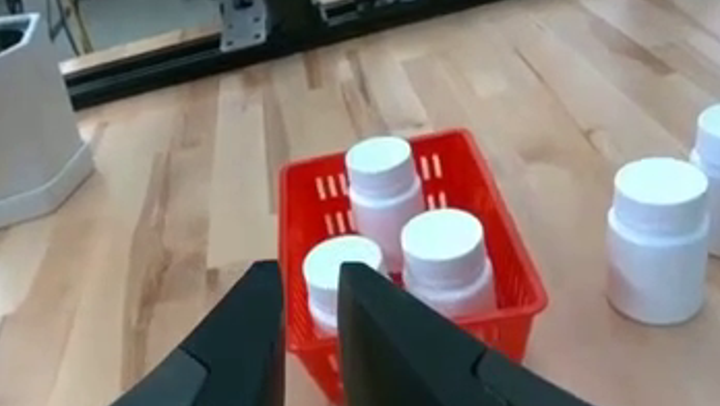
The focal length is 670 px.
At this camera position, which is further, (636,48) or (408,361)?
(636,48)

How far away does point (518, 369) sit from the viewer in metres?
0.07

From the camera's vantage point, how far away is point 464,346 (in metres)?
0.08

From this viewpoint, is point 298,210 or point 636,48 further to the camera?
point 636,48

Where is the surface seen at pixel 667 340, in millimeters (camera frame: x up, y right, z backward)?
(-62, 138, -335)

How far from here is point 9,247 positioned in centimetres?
49.3

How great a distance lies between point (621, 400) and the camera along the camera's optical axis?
313 millimetres

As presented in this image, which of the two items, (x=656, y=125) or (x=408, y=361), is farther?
(x=656, y=125)

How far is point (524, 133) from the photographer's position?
0.49 metres

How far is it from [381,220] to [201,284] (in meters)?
0.13

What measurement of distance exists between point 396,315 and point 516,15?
616mm

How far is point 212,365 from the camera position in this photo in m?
0.07

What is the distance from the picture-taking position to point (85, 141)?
0.56 meters

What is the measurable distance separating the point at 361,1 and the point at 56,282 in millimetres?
423

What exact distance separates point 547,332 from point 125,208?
0.32 metres

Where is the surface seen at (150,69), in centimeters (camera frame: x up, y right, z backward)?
(14.3, -22.5, -68.7)

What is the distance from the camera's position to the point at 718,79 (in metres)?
0.50

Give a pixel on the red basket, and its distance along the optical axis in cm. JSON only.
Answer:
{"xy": [495, 208], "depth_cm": 33.7}
